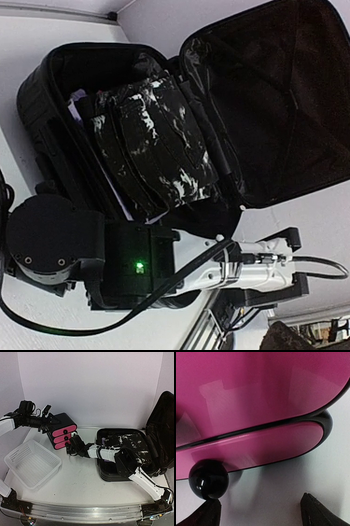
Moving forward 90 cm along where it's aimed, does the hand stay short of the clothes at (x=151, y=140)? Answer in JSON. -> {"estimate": false}
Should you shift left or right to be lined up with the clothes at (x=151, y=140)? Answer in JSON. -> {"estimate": "right"}
